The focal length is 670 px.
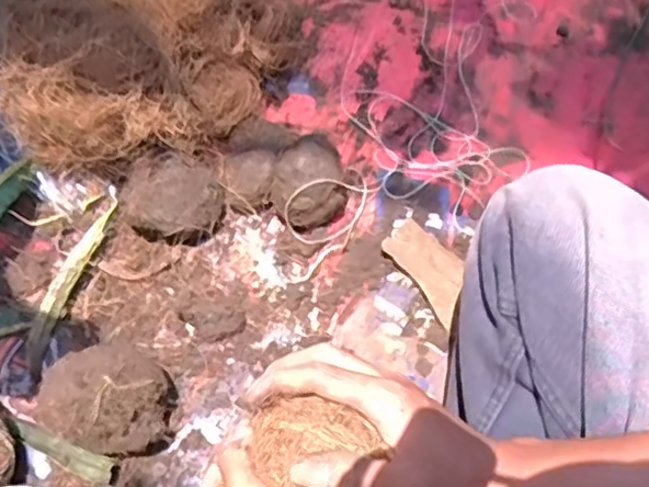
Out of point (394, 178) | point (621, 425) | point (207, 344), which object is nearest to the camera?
point (621, 425)

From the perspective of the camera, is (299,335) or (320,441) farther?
(299,335)

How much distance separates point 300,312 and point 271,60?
27.1 cm

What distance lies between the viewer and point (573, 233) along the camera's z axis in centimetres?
43.4

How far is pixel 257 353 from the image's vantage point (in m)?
0.599

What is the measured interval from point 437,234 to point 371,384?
340 millimetres

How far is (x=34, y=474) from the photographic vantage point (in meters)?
0.545

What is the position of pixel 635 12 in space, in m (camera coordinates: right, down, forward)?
(0.360, -0.267, 0.771)

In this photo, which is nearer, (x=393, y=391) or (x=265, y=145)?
(x=393, y=391)

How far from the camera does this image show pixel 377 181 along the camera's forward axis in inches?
27.00

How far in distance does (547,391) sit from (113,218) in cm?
43.5

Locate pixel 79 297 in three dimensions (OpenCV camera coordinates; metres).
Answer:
(-0.228, 0.051, 0.621)

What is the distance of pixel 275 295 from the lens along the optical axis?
0.630 meters

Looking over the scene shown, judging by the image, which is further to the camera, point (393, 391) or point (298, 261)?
point (298, 261)

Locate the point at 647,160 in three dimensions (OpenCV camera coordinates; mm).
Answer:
(332, -85, 686)

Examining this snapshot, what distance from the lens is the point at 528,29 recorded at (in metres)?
0.788

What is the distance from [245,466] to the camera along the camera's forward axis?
0.349 metres

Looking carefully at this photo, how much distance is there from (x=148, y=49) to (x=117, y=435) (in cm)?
32.6

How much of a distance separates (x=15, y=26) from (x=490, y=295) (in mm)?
442

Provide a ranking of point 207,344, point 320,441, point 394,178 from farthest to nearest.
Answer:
point 394,178
point 207,344
point 320,441

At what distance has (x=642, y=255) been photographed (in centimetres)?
41.9

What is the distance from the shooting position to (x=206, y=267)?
641 mm

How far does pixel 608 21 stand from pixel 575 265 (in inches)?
18.49
